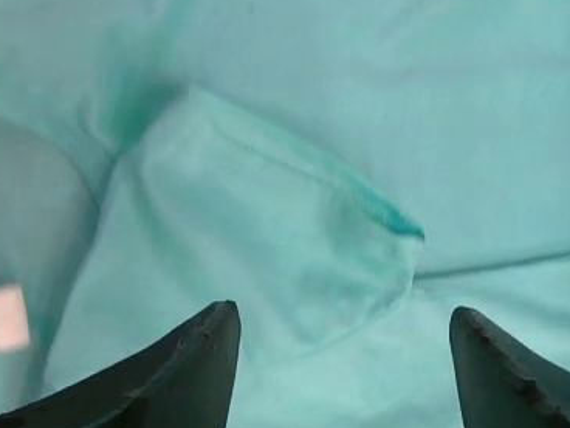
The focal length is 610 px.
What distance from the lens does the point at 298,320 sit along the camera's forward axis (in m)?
0.311

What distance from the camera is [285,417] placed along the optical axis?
1.023 ft

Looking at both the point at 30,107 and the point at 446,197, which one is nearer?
the point at 30,107

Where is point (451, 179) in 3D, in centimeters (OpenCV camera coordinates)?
(9.8, -2.0, 34.8)

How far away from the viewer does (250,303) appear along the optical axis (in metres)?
0.301

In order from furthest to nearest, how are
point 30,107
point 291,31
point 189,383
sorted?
point 291,31 > point 30,107 > point 189,383

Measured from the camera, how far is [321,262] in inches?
12.38

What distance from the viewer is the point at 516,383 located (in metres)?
0.091

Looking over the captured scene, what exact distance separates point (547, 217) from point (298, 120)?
189 millimetres

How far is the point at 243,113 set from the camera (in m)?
0.293

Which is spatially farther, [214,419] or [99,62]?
[99,62]

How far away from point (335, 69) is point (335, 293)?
0.117m

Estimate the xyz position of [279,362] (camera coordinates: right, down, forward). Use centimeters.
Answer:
(-0.2, 7.6, 30.9)

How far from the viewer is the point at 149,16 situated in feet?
0.907

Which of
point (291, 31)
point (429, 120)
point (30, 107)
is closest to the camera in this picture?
point (30, 107)

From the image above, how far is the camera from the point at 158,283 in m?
0.283

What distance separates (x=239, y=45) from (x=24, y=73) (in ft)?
0.307

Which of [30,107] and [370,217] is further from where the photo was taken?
[370,217]

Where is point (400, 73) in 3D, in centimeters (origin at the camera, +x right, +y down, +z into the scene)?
(6.4, -7.7, 32.9)

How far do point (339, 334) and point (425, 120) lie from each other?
0.129 meters

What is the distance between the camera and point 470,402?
0.124 meters

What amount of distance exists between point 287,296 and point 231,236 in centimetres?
4.3

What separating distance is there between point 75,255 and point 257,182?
0.089 m
